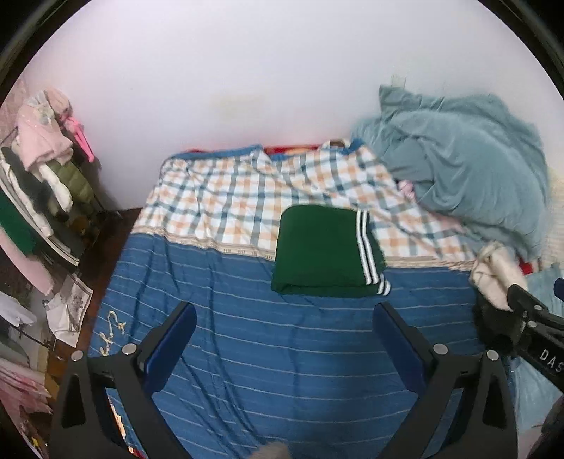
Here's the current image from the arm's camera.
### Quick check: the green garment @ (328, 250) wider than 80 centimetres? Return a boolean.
false

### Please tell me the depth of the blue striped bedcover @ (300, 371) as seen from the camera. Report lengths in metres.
0.458

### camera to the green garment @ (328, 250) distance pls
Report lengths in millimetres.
620

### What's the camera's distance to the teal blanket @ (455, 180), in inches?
20.5

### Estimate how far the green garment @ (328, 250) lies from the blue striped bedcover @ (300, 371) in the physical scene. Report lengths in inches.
13.5

